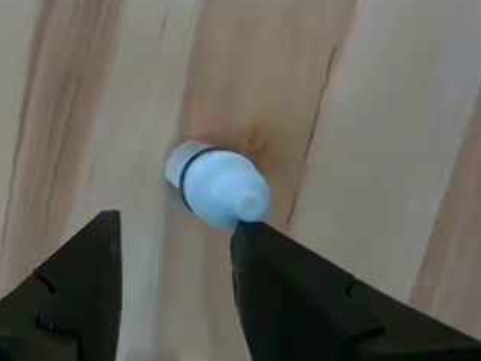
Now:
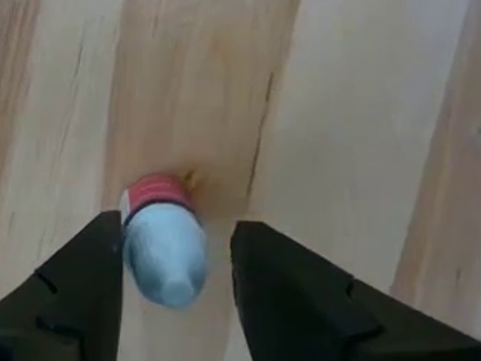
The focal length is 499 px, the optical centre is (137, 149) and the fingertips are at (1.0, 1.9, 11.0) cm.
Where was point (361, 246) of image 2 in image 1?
[402, 209]
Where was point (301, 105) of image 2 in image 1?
[358, 79]
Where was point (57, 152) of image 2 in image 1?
[138, 111]
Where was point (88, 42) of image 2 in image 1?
[173, 10]
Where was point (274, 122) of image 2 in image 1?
[333, 93]
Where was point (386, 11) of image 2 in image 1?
out of view
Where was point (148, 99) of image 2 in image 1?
[223, 65]
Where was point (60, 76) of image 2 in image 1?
[146, 39]
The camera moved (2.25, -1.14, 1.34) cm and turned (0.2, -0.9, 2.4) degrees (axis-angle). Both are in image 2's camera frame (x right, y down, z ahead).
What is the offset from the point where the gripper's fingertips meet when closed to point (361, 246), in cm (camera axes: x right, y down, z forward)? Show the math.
Same point in image 1: (402, 209)
Lens distortion: small
Without the rotation = (402, 209) rotated by (-0.2, 0.9, -2.4) degrees = (415, 200)
Disparity in x = 415 - 361 = 54 px
Pixels from centre = 415 - 137 = 278 px
Depth = (focal length * move right - pixels from centre * move ahead) / disparity = (499 * 2.25 - 278 * 1.34) / 54 = (1122.75 - 372.52) / 54 = 750.23 / 54 = 13.9 cm
Right of the camera = (x - centre x) * depth / focal length = (361 - 137) * 13.9 / 499 = 6.2 cm
Down from the camera = (y - centre y) * depth / focal length = (246 - 149) * 13.9 / 499 = 2.7 cm
From the fingertips = (right, down, depth) - fingertips = (6.2, 2.7, 13.9) - (1.0, 1.9, 11.0) = (5.2, 0.8, 2.9) cm
If I closed now, would that point be between the fingertips? no
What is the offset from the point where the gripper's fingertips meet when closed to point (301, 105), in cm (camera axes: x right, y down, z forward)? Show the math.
Same point in image 1: (358, 79)
Lens distortion: small
Without the rotation = (358, 79) rotated by (-0.2, 0.9, -2.4) degrees = (364, 71)
Disparity in x = 364 - 301 = 63 px
Pixels from centre = 364 - 137 = 227 px
Depth = (focal length * move right - pixels from centre * move ahead) / disparity = (499 * 2.25 - 227 * 1.34) / 63 = (1122.75 - 304.18) / 63 = 818.57 / 63 = 13.0 cm
Right of the camera = (x - centre x) * depth / focal length = (301 - 137) * 13.0 / 499 = 4.3 cm
Down from the camera = (y - centre y) * depth / focal length = (105 - 149) * 13.0 / 499 = -1.1 cm
From the fingertips = (right, down, depth) - fingertips = (4.3, -1.1, 13.0) - (1.0, 1.9, 11.0) = (3.3, -3.0, 2.0) cm
If I closed now, would that point be between the fingertips? no
